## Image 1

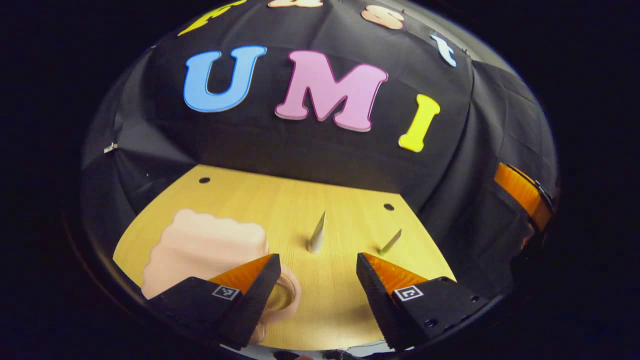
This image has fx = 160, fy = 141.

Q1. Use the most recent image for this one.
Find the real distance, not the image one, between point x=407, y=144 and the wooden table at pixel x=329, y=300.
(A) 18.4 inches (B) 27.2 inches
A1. (B) 27.2 inches

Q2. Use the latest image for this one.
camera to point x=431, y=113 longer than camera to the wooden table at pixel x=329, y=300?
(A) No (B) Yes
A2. (B) Yes

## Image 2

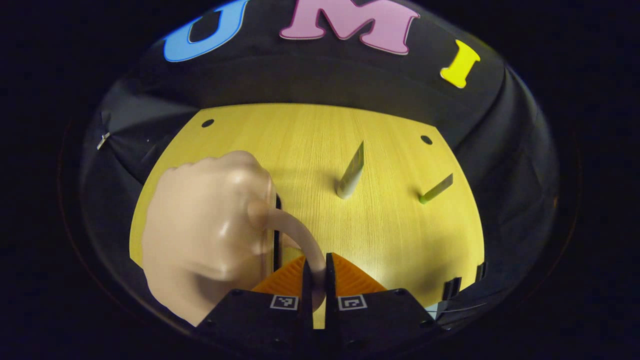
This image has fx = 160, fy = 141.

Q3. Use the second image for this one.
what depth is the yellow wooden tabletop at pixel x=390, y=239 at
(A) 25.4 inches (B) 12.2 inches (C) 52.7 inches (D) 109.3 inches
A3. (B) 12.2 inches

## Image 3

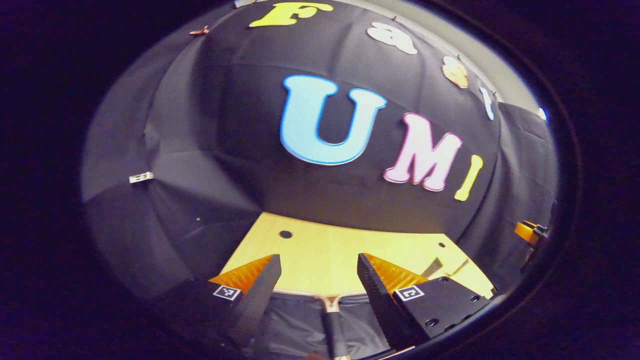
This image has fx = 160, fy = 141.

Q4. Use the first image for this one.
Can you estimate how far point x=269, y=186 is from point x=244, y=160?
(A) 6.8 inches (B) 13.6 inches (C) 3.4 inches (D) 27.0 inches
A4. (A) 6.8 inches

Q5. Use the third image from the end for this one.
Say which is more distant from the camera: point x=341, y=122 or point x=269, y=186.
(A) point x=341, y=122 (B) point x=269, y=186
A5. (B) point x=269, y=186

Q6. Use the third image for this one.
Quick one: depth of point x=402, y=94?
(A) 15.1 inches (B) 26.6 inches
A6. (A) 15.1 inches

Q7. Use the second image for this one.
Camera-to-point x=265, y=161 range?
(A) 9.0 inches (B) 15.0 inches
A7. (B) 15.0 inches

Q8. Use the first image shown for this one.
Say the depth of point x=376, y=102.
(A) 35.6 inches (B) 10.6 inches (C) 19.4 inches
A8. (C) 19.4 inches

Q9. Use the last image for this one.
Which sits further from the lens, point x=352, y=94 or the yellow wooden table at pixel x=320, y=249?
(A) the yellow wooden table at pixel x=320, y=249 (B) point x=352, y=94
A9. (A) the yellow wooden table at pixel x=320, y=249

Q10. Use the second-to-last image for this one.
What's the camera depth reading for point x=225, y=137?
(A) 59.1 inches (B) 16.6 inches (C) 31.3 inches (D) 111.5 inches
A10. (B) 16.6 inches

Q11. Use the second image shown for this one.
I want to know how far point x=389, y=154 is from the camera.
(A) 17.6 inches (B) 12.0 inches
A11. (A) 17.6 inches

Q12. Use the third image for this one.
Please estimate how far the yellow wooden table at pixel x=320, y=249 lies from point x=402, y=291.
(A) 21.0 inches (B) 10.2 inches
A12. (A) 21.0 inches

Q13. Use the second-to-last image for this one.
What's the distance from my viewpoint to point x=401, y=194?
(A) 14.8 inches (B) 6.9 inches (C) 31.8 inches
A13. (A) 14.8 inches

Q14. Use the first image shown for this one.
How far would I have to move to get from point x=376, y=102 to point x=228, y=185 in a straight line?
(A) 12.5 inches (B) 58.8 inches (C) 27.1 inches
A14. (C) 27.1 inches

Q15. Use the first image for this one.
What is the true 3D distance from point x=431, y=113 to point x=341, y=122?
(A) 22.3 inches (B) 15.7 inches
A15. (B) 15.7 inches

